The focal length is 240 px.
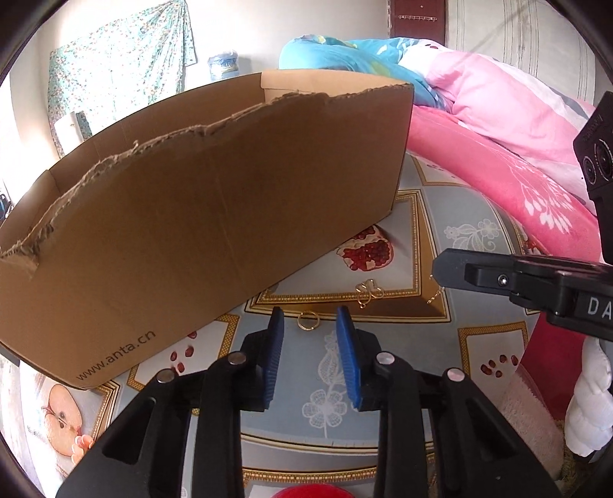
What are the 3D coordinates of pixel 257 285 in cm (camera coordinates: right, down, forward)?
(-3.0, 1.6, 14.2)

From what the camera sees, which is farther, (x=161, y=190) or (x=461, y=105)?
(x=461, y=105)

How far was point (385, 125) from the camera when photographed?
11.9 centimetres

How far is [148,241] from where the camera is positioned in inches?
3.07

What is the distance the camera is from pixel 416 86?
0.375m

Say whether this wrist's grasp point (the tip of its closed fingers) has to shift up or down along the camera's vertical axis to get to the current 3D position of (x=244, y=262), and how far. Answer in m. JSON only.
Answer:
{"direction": "up", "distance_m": 0.033}

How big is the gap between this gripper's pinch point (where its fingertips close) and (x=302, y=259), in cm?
4.2

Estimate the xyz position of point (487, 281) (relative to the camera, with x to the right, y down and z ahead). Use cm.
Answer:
(8.4, 1.1, 8.5)

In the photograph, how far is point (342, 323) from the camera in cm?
10.4

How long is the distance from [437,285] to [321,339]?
91 mm

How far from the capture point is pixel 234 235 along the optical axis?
0.106 metres

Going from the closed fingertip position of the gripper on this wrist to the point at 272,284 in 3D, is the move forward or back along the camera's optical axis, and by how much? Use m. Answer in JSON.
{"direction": "forward", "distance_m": 0.021}

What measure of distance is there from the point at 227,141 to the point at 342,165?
67 mm

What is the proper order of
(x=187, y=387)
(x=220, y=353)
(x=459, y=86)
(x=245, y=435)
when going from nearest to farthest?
(x=187, y=387)
(x=245, y=435)
(x=220, y=353)
(x=459, y=86)

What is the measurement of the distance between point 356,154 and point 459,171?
20.2 centimetres

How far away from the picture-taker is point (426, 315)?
13.3 cm

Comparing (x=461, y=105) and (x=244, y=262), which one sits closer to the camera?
(x=244, y=262)

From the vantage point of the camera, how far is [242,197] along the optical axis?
0.096 meters

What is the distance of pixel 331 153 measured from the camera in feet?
0.361

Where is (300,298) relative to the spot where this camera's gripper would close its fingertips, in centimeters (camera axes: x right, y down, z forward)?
(-0.4, -0.9, 1.7)

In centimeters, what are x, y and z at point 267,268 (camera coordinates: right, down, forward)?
(-2.3, 0.6, 13.7)

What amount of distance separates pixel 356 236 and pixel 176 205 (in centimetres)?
13.6

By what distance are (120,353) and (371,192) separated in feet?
0.637

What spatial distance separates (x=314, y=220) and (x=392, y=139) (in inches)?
2.96

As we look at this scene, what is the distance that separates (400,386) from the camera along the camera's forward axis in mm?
62

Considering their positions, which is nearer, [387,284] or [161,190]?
[161,190]

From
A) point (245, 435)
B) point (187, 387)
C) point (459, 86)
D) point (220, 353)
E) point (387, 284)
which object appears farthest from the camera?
point (459, 86)
